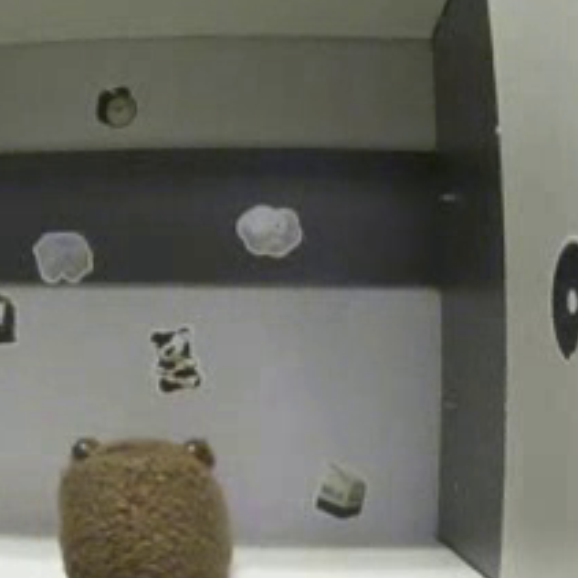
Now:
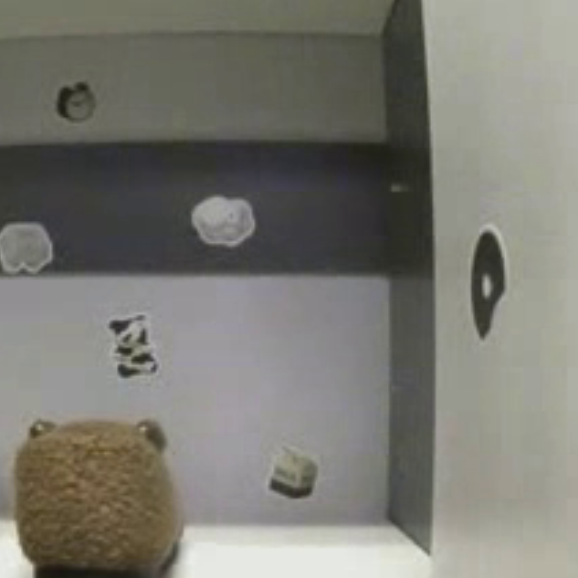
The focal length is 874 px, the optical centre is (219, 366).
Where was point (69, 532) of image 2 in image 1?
[120, 560]
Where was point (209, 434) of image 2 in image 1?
[254, 453]
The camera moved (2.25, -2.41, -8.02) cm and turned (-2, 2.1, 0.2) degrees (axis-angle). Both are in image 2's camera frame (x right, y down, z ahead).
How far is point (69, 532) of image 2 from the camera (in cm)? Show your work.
Same point in image 1: (120, 560)
Lens distortion: too large to triangulate
Estimated depth ≈ 37.0 cm
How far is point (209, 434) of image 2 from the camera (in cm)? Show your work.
Same point in image 1: (254, 453)
Lens distortion: too large to triangulate
Estimated depth ≈ 66.0 cm
